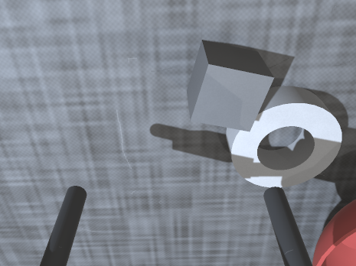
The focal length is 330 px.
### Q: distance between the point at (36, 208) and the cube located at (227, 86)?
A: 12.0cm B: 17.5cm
B

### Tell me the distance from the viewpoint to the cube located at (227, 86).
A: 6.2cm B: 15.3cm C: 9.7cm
B

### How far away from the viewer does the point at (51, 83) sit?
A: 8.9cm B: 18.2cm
B

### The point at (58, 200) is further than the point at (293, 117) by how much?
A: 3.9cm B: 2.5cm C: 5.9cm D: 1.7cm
C

